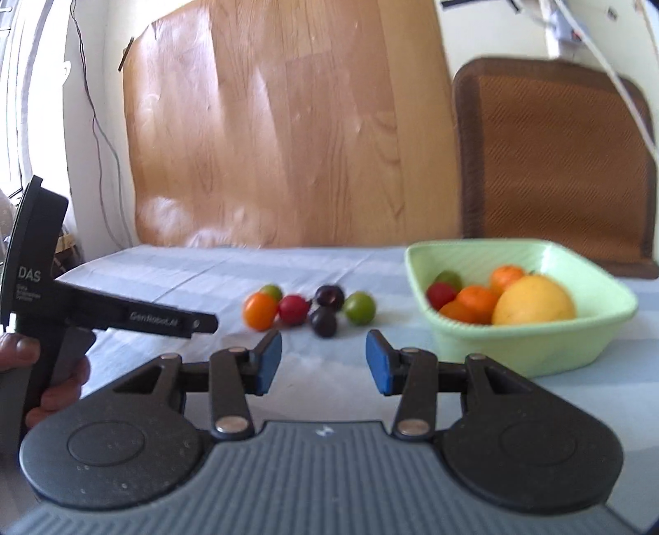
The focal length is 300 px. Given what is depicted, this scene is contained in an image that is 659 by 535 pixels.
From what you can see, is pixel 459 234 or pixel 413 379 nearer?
pixel 413 379

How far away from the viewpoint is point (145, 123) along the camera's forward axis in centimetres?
61.2

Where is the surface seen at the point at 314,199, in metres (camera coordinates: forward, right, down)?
(0.520, -0.014, -0.112)

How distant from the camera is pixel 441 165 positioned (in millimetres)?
421

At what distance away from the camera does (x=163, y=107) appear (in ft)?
1.88

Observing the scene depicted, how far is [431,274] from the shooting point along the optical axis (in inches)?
11.40

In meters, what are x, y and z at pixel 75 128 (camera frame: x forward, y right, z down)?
(0.584, -0.679, -0.377)

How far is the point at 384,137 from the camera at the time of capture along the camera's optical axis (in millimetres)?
440

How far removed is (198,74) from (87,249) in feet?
1.84

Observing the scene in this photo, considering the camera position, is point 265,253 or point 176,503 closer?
point 176,503

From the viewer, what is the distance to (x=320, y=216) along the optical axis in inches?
20.70

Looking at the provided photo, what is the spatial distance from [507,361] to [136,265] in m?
0.59

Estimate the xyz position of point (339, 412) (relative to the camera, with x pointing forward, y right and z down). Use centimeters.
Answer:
(16.9, 1.0, 8.8)

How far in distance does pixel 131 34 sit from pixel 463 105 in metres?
0.83

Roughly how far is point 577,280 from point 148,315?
1.116 ft

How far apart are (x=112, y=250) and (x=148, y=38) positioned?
59.7 centimetres

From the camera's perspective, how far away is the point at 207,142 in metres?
0.56

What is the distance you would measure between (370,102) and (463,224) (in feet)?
0.78

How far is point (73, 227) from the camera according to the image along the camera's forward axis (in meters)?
0.65

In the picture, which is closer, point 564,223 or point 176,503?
point 176,503

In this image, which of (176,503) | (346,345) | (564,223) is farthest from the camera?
(564,223)

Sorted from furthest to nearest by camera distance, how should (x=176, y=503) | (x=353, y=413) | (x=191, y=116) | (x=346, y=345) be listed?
(x=191, y=116), (x=346, y=345), (x=353, y=413), (x=176, y=503)

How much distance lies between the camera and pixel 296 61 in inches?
17.43
